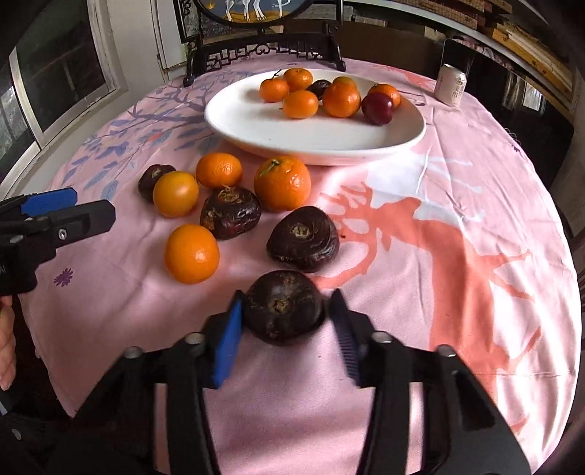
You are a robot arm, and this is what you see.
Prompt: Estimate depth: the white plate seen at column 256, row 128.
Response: 8.8 inches

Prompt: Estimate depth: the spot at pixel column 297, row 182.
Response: 5.7 inches

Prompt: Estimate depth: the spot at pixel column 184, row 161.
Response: 8.1 inches

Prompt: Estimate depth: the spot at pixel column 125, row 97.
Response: 33.1 inches

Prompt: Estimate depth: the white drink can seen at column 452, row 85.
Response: 11.1 inches

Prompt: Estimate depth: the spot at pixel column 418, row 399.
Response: 3.3 inches

